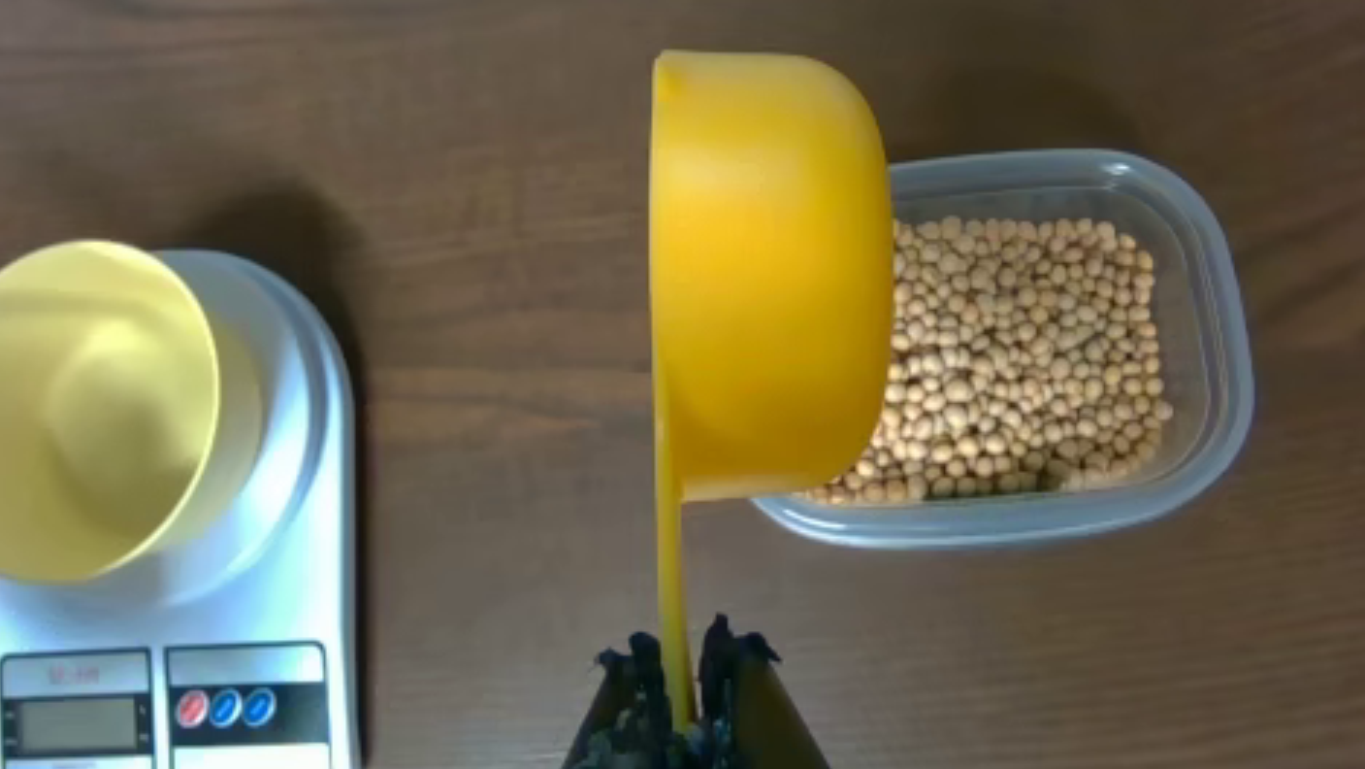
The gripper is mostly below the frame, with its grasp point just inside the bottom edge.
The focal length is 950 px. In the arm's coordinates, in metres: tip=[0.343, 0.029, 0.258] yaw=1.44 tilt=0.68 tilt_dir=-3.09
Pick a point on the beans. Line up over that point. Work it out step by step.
Beans: at (1017, 368)
Spot straight below the gripper: (765, 652)
Gap right in the picture ≈ 0.086 m
Gap up in the picture ≈ 0.093 m
Picture right, in the arm's axes = (cos(yaw), sin(yaw)) = (cos(1.44), sin(1.44)) = (0.130, 0.991)
Picture up, in the arm's axes = (-sin(yaw), cos(yaw)) = (-0.991, 0.130)
Move = gap right × picture right + gap up × picture up = 0.086 × (0.130, 0.991) + 0.093 × (-0.991, 0.130) = (-0.081, 0.097) m
Goal = tip + move = (0.343, 0.029) + (-0.081, 0.097) = (0.262, 0.126) m
Distance to move = √((-0.081)² + 0.097²) = 0.126 m
Lined up before the move (within 0.02 m)? 0.126 ≥ 0.02, so no
